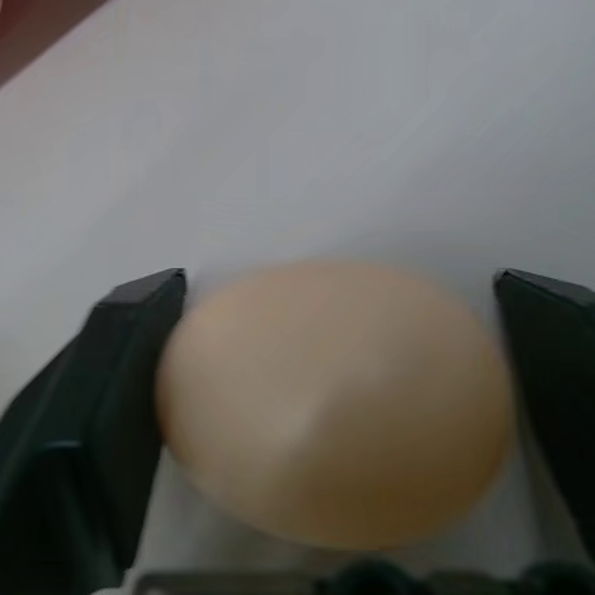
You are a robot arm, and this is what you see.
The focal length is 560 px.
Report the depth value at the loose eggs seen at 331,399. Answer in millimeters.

About 66 mm

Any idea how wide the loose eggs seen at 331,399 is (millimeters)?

About 49 mm

